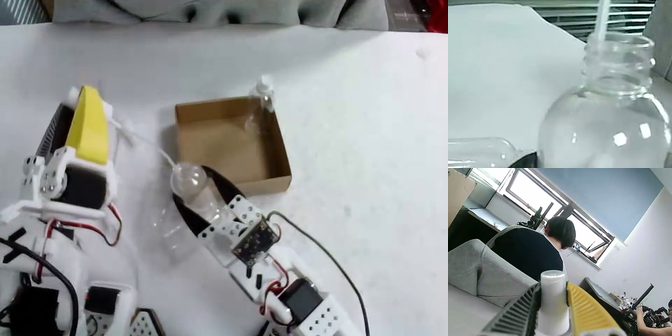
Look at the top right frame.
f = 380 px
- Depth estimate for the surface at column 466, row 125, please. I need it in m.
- 0.379m
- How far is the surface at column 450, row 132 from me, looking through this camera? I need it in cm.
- 36.6cm
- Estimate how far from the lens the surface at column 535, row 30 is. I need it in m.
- 0.635m
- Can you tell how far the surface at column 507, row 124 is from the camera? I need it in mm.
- 392mm
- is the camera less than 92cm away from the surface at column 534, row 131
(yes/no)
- Yes
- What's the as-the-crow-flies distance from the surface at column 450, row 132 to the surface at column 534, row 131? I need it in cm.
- 7.7cm
